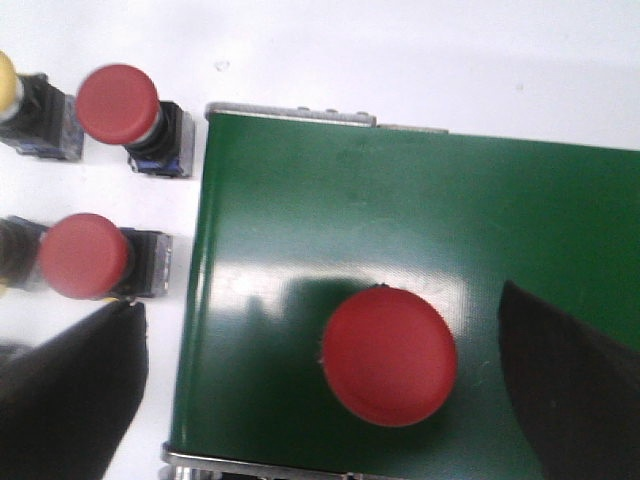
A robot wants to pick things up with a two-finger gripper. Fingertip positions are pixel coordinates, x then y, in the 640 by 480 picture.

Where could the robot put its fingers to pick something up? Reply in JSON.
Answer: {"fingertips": [[140, 53], [148, 197]]}

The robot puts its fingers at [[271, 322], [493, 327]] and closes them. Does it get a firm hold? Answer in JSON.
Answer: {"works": true}

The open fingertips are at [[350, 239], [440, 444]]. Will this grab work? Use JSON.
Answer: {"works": true}

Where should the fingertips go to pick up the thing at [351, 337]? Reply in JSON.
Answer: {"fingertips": [[310, 404], [448, 285]]}

